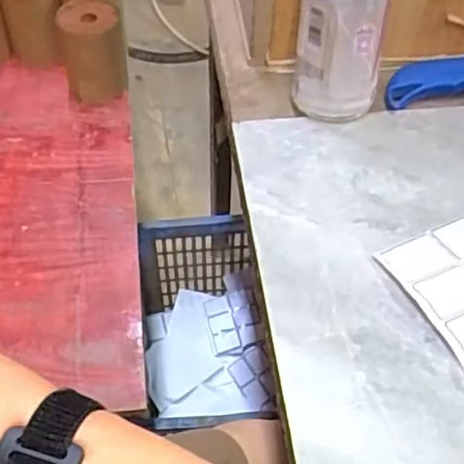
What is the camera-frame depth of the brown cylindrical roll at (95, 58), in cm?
90.2
